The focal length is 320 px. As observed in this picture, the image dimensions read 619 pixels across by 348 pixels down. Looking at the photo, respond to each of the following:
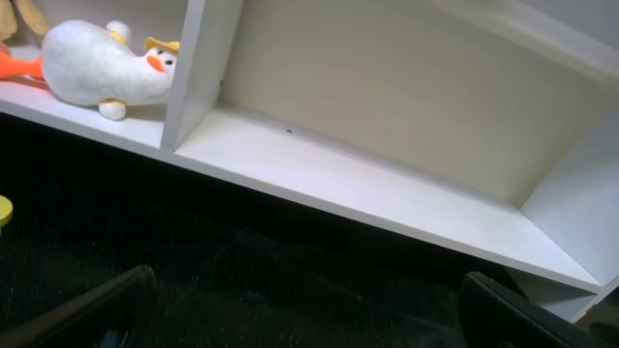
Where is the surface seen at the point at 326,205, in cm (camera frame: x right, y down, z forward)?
(1.9, 2.9, 33.0)

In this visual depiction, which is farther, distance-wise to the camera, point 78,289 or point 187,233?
point 187,233

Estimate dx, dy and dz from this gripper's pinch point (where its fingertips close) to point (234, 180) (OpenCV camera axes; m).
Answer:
(-0.072, -0.027, 0.211)

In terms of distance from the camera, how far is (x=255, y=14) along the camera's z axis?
42.4cm

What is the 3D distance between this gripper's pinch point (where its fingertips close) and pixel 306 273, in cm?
26.5

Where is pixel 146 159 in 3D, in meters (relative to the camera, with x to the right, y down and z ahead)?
(-0.218, -0.023, 0.427)

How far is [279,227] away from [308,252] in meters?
0.050

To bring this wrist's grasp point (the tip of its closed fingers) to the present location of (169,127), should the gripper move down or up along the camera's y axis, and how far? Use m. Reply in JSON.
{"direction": "up", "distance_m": 0.076}

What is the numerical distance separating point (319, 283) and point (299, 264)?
32 millimetres

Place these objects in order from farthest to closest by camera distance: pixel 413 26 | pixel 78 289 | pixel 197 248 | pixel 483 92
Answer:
pixel 483 92
pixel 413 26
pixel 197 248
pixel 78 289

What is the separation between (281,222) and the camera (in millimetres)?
417

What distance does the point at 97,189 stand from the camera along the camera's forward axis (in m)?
0.349

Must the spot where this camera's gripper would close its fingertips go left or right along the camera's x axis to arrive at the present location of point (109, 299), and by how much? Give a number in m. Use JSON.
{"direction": "left", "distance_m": 0.047}

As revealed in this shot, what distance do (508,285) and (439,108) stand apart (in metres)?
0.293

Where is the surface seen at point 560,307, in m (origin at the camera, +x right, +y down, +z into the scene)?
(0.346, 0.179, 0.431)

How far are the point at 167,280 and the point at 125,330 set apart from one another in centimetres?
22.3

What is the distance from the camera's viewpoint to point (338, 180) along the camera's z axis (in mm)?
381

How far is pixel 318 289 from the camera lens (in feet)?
1.114

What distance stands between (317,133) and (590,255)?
1.329 feet

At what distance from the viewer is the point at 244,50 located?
0.447 metres

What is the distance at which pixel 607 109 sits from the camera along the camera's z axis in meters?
0.458

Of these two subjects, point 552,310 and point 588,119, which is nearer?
point 552,310

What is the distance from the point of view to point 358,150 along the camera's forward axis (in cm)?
49.8

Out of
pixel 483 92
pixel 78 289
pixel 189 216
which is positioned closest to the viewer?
pixel 78 289

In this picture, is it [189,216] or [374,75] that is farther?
[374,75]

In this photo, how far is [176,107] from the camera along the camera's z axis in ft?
0.924

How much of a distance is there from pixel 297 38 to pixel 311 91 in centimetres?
7.6
